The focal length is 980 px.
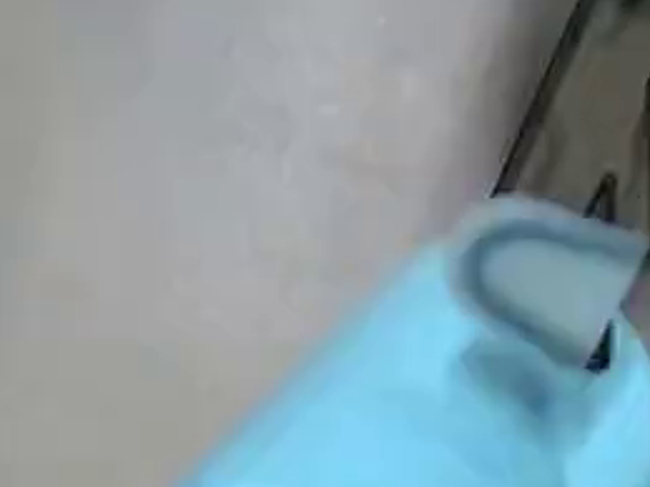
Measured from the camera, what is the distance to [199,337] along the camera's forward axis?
33.1cm

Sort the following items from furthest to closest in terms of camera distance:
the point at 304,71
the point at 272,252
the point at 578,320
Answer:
1. the point at 272,252
2. the point at 304,71
3. the point at 578,320

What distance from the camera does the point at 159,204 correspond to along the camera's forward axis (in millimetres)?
319

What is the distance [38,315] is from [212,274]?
67mm

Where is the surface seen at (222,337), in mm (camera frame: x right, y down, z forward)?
(-34, 32, 329)

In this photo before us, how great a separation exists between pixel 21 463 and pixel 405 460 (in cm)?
26.3

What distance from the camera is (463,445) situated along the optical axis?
5.53 inches

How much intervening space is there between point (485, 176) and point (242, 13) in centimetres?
8.7

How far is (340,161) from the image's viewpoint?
0.300 metres

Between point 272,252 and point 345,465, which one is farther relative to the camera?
point 272,252

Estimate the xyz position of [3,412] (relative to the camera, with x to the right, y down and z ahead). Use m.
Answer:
(-0.117, 0.062, 0.360)

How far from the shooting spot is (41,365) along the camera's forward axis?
1.146 feet

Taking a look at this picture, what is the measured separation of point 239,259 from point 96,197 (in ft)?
0.169

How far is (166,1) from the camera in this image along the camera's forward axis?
298 mm

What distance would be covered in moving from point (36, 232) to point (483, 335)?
8.94 inches

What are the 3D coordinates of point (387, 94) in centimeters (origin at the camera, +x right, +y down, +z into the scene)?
(1.9, -4.4, 29.0)

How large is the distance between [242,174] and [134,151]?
0.036 metres

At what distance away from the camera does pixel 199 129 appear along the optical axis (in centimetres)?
30.8

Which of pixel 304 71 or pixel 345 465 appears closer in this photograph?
pixel 345 465

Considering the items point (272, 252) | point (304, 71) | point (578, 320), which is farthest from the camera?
point (272, 252)

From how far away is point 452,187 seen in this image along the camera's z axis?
29.4 cm

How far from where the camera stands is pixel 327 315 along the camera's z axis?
316 millimetres

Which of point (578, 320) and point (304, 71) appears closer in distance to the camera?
point (578, 320)
